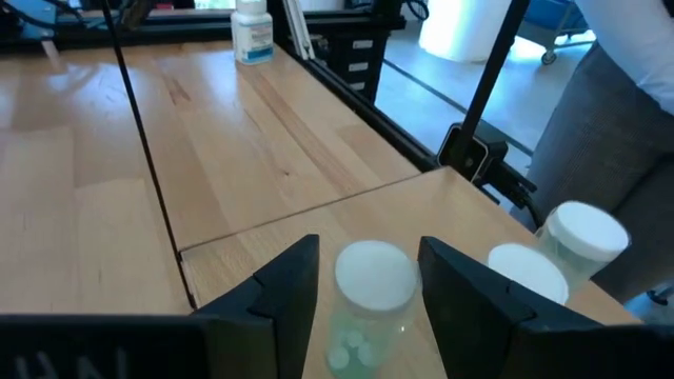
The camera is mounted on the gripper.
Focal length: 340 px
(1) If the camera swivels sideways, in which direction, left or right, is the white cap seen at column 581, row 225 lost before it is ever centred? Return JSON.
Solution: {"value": "left"}
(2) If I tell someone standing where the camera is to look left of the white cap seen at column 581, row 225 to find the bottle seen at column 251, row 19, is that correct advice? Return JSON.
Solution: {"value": "yes"}
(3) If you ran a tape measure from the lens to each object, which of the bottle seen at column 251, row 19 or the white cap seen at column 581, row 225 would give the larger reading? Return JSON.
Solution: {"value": "the bottle"}
